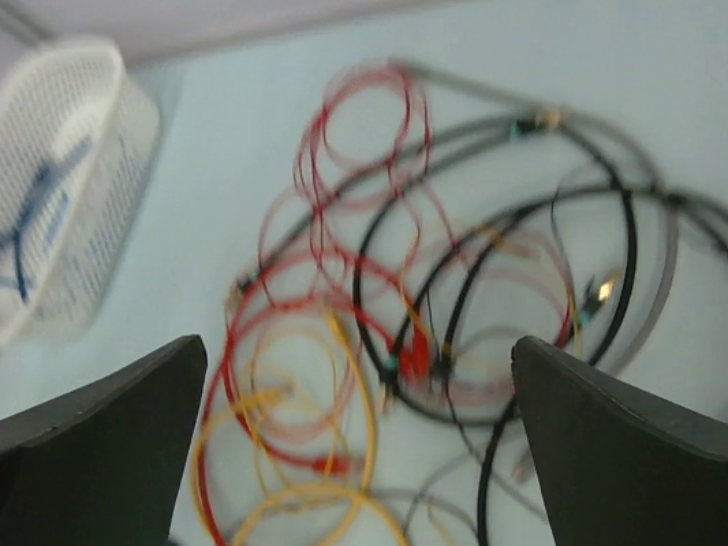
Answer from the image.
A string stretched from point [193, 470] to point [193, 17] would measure 502 mm.
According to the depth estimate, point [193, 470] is 460 mm from the camera.
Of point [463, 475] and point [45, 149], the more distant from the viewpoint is point [45, 149].
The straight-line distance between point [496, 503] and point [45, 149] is 691 mm.
